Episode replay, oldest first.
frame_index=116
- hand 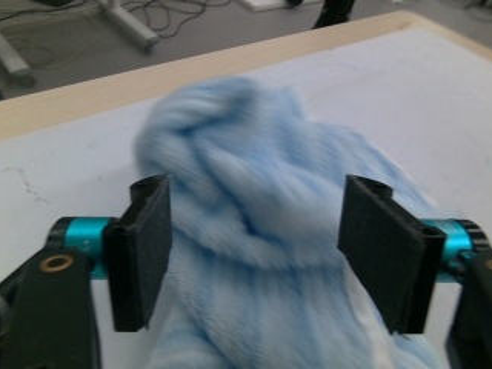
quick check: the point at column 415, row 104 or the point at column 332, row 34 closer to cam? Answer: The point at column 415, row 104.
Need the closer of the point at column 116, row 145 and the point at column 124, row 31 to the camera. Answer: The point at column 116, row 145.
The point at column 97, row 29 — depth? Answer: 155.1 centimetres.
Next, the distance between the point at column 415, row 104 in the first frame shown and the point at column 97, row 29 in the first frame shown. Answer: 163.9 centimetres.
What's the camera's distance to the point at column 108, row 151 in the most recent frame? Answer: 22.8 centimetres.
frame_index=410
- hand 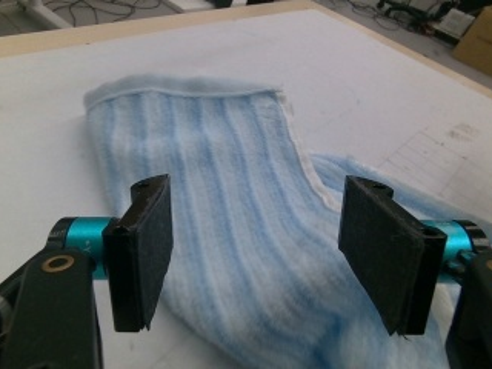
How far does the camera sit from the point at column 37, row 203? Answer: 17.2 centimetres.
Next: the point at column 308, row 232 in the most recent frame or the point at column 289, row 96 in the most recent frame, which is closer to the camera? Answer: The point at column 308, row 232 in the most recent frame.
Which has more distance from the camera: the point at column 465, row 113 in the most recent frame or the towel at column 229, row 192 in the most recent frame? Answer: The point at column 465, row 113 in the most recent frame.
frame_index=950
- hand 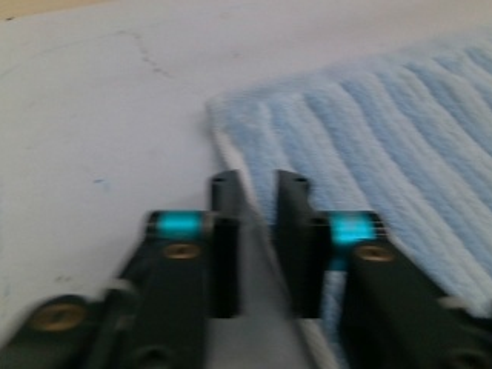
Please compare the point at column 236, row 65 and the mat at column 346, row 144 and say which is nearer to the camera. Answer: The mat at column 346, row 144.
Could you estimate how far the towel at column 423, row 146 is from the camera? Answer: 13.8 centimetres.
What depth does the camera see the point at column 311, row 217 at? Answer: 7.6 centimetres.
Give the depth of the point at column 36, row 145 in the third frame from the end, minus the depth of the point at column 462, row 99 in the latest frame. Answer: 6.3 centimetres.
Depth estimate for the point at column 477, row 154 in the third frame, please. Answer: 13.8 centimetres.
